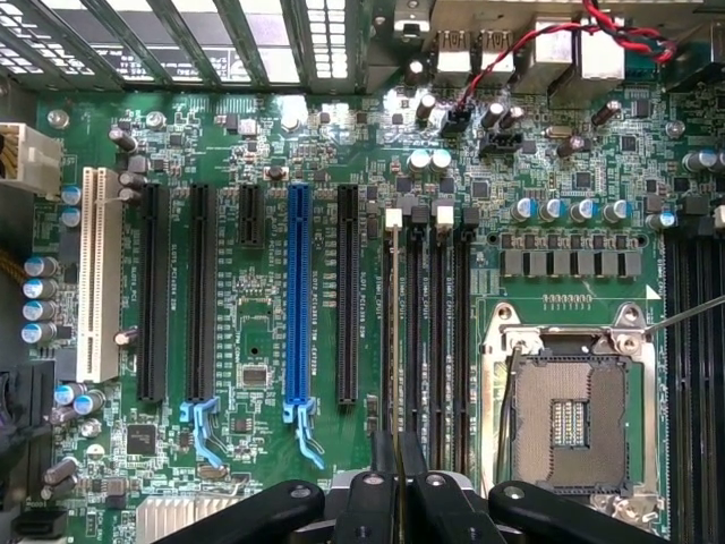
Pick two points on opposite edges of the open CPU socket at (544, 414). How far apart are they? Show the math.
True span ≈ 7.6 cm
Endpoints: (484, 414), (655, 414)
Span in pixels = 655 − 484 = 171 px
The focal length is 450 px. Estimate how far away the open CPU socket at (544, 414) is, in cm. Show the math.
Depth = focal length × true span / span in pixels = 450 × 7.6 / 171 = 20.0 cm
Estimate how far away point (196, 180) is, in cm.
19.3
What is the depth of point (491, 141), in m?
0.188
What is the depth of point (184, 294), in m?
0.191
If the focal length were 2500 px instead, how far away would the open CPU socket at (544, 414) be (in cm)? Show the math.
Depth = focal length × true span / span in pixels = 2500 × 7.6 / 171 = 111.1 cm
